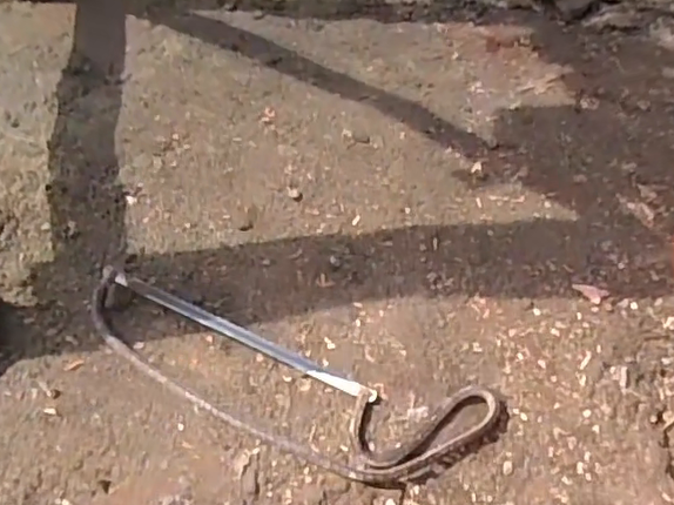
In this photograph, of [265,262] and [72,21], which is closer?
[265,262]

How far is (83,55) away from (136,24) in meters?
0.097

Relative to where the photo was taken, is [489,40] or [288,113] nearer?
[288,113]

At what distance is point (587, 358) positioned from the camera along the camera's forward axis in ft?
2.415

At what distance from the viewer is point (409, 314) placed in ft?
2.434

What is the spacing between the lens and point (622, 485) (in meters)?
0.660

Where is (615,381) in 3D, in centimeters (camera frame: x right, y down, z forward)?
(29.3, 13.5, 73.0)

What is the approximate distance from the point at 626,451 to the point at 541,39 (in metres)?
0.658

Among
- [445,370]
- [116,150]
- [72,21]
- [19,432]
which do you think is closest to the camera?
[19,432]

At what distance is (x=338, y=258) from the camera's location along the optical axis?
2.552ft

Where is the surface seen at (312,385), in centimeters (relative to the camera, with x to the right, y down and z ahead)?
(-2.4, 13.1, 68.2)

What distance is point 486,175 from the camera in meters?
0.888

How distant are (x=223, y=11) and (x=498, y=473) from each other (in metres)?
0.783

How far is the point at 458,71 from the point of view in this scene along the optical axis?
1.018 meters

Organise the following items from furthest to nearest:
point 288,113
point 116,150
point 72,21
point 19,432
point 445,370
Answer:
point 72,21
point 288,113
point 116,150
point 445,370
point 19,432

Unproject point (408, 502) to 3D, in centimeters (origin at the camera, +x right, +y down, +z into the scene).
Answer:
(6.5, 23.0, 64.0)

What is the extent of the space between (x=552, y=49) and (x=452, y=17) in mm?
162

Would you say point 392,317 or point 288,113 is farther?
point 288,113

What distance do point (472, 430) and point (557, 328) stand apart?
16.8 centimetres

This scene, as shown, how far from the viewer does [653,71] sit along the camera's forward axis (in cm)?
107.0

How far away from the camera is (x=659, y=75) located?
3.480 ft

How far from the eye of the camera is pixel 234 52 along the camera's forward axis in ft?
3.232

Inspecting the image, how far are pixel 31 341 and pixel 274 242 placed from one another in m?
0.271
